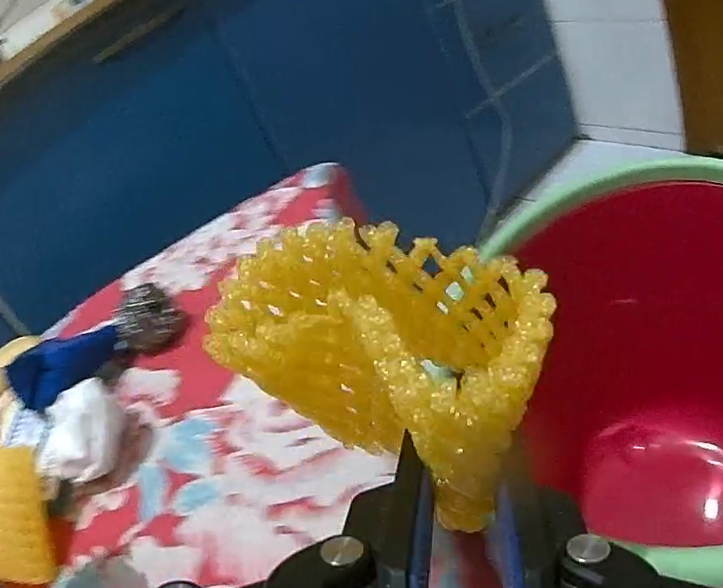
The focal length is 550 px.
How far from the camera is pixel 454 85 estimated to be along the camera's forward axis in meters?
1.003

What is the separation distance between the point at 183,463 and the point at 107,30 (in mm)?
611

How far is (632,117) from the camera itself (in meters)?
1.169

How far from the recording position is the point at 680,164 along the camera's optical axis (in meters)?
0.272

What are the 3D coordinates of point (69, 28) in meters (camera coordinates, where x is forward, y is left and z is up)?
(0.562, 0.385, 0.328)

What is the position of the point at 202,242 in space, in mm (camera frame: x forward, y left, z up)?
(456, 138, 44)

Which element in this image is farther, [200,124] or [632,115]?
[632,115]

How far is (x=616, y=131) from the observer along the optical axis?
122.6 cm

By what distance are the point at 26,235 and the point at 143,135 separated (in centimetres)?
20.9

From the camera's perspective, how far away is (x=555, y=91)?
120.2 cm

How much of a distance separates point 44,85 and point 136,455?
547 mm

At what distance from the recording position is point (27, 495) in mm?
241

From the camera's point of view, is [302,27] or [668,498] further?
[302,27]

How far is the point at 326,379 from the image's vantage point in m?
0.115

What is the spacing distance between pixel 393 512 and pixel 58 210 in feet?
2.333

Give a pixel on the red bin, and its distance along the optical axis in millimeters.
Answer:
(715,375), 341 millimeters

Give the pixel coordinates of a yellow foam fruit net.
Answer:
(385,348)

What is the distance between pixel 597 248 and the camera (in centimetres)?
31.3

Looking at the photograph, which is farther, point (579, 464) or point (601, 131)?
point (601, 131)
